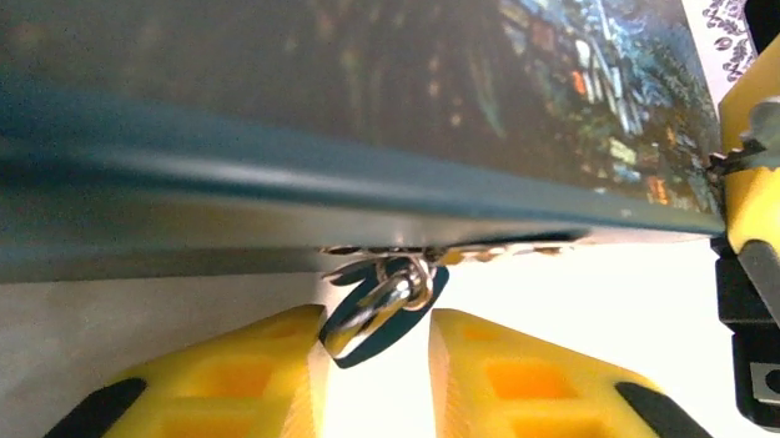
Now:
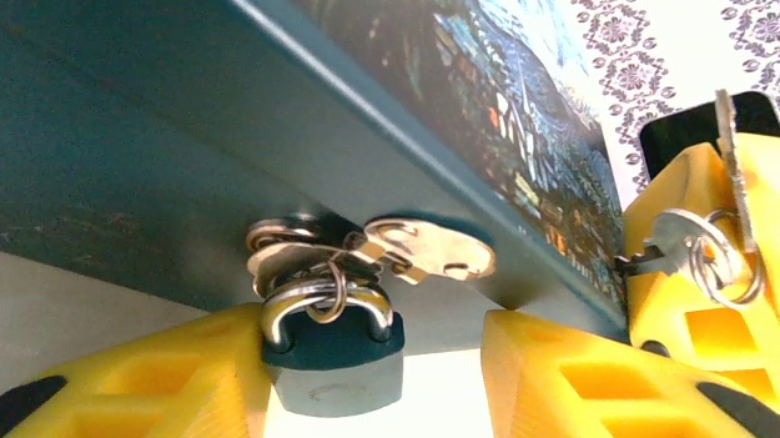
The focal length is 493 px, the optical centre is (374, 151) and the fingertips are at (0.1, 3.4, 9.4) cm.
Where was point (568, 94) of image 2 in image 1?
out of view
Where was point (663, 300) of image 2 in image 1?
[766, 196]
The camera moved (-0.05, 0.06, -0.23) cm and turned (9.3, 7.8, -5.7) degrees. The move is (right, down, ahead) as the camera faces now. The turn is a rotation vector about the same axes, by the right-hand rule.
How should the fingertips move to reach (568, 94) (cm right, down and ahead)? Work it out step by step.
Same point in image 1: out of view, so can't triangulate
Depth ≈ 12.0 cm
Right of the camera = (x − centre x) × depth / focal length = (568 − 374) × 12.0 / 493 = 4.7 cm
Down from the camera = (y − centre y) × depth / focal length = (94 − 151) × 12.0 / 493 = -1.4 cm
From the fingertips = (right, down, depth) − fingertips = (4.7, -1.4, 12.0) − (0.1, 3.4, 9.4) = (4.6, -4.8, 2.6) cm
Would the fingertips close on that exact spot? no
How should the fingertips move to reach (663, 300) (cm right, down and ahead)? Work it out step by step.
Same point in image 1: (766, 196)
Lens distortion: small
Corrected for the turn = (766, 196) rotated by (-9.3, -7.8, 5.7) degrees = (667, 304)
Disparity in x = 667 − 663 = 4 px, too small to triangulate
Depth ≈ 8.9 cm
Right of the camera = (x − centre x) × depth / focal length = (663 − 374) × 8.9 / 493 = 5.2 cm
Down from the camera = (y − centre y) × depth / focal length = (300 − 151) × 8.9 / 493 = 2.7 cm
From the fingertips = (right, down, depth) − fingertips = (5.2, 2.7, 8.9) − (0.1, 3.4, 9.4) = (5.1, -0.7, -0.5) cm
Would the fingertips close on that exact spot? no
